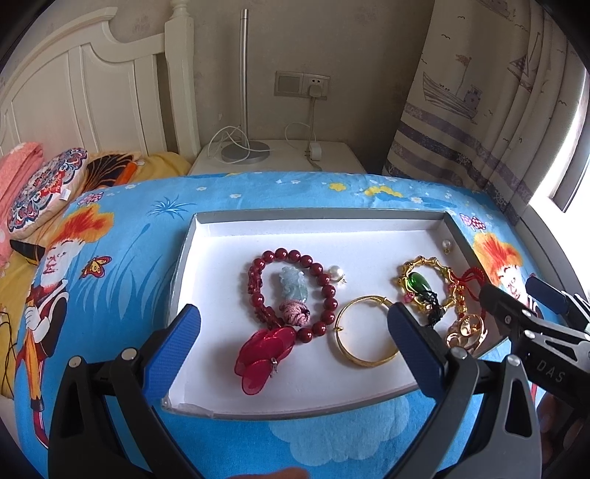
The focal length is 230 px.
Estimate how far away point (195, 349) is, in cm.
14.5
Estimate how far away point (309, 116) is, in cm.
69.2
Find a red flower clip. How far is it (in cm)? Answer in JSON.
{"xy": [267, 348], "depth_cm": 12.0}
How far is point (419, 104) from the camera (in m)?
0.441
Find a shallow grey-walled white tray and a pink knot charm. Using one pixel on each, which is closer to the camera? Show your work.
Shallow grey-walled white tray: pixel (369, 243), depth ≈ 23.0 cm
Pink knot charm: pixel (295, 313), depth ≈ 15.7 cm
Compare the depths: 15.7 < 23.0
Answer: pink knot charm
